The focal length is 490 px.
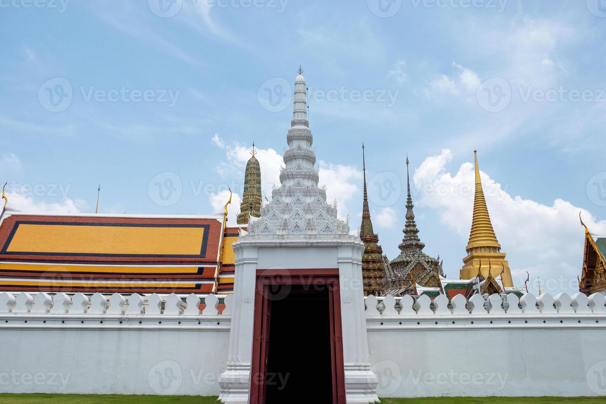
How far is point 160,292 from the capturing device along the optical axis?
17.2 metres

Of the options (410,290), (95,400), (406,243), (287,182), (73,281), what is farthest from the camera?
(406,243)

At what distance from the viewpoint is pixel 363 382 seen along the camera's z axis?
31.6ft

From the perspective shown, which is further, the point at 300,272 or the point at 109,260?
the point at 109,260

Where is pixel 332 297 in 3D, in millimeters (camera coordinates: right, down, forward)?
(640, 2036, 10500)

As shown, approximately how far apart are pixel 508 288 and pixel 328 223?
1382 centimetres

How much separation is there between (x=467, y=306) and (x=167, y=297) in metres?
7.14

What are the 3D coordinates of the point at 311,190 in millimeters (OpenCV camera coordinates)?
(193, -282, 11781)

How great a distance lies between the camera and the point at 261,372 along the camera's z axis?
10055mm

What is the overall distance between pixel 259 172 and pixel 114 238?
108 feet

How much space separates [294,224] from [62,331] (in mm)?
6041

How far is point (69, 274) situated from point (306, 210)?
1088cm

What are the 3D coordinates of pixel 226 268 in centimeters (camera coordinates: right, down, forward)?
(-289, 253, 1861)

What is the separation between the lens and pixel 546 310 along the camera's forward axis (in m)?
11.4

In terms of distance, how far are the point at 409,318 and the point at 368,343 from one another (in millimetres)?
1088

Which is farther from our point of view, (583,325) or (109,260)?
(109,260)

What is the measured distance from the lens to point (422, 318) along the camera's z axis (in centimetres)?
1124

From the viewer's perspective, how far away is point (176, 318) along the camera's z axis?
1148cm

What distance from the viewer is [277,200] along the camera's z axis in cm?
1155

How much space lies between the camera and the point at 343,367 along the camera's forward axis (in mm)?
9906

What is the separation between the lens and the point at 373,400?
975 cm

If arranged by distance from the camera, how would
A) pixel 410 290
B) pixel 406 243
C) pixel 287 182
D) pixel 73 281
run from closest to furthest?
pixel 287 182 → pixel 73 281 → pixel 410 290 → pixel 406 243

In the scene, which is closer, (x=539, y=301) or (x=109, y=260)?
(x=539, y=301)
